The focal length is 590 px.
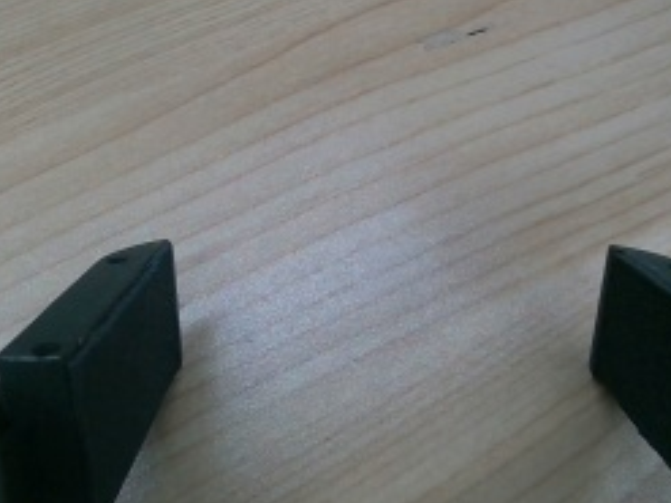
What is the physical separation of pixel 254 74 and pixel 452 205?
2.20 inches

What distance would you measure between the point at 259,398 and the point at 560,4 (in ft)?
0.403

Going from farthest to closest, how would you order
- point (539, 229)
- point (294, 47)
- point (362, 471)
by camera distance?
point (294, 47)
point (539, 229)
point (362, 471)

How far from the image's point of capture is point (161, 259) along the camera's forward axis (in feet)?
0.279

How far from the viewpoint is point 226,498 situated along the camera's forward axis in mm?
94

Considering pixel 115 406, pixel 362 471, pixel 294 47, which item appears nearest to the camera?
pixel 115 406

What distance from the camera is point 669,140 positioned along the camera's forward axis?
129 millimetres

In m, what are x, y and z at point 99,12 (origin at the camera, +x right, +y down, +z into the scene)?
(-0.059, -0.060, 0.146)

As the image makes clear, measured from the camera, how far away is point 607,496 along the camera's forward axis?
0.311 feet

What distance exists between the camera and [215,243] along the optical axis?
4.57 inches

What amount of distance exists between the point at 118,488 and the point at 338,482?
38 millimetres

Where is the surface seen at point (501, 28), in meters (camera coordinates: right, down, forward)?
(0.041, -0.055, 0.145)

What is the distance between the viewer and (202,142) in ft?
0.419

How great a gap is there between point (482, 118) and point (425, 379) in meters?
0.061

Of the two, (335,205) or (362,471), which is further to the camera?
(335,205)

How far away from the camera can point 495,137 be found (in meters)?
0.129

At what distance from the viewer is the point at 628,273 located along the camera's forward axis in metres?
0.081

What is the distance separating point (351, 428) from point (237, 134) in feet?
0.220

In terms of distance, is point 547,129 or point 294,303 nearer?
point 294,303

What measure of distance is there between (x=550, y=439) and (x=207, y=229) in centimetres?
7.3

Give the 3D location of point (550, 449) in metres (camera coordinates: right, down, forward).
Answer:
(0.036, 0.033, 0.098)

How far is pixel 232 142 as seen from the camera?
12.8cm

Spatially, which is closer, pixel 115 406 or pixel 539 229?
pixel 115 406
